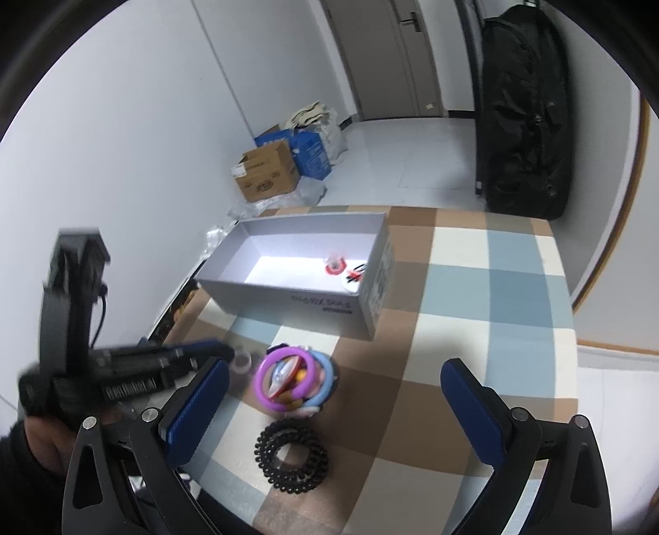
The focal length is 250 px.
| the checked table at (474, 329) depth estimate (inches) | 7.3 |
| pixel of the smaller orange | no smaller orange in view |
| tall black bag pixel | (523, 115) |
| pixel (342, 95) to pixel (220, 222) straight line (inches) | 73.2 |
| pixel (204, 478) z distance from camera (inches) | 5.9 |
